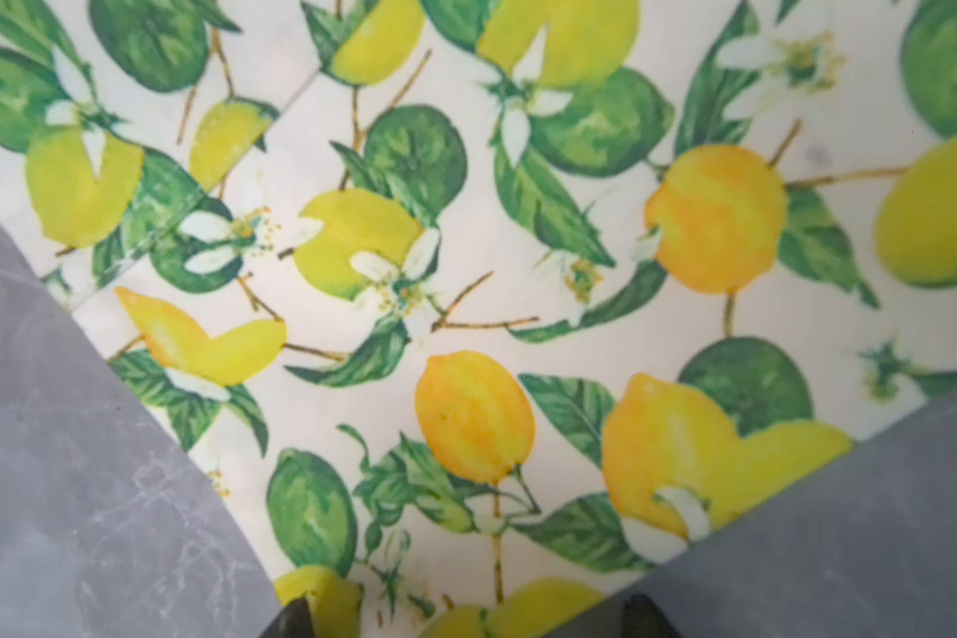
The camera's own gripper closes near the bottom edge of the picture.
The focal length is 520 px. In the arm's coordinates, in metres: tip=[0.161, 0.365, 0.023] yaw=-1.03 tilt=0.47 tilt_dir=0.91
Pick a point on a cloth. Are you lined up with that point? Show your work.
Cloth: pixel (524, 204)
Going straight down, the gripper lands at: (467, 610)
Gap right in the image ≈ 0.012 m
Gap up in the image ≈ 0.070 m
Image right, in the arm's axes = (cos(yaw), sin(yaw)) = (cos(-1.03), sin(-1.03)) = (0.515, -0.857)
Image up, in the arm's axes = (-sin(yaw), cos(yaw)) = (0.857, 0.515)
Move = gap right × image right + gap up × image up = 0.012 × (0.515, -0.857) + 0.070 × (0.857, 0.515) = (0.066, 0.026) m
Target = tip + move = (0.161, 0.365) + (0.066, 0.026) = (0.227, 0.391) m
Length of the move = √(0.066² + 0.026²) = 0.071 m
Lined up (within 0.02 m)? 0.071 ≥ 0.02, so no
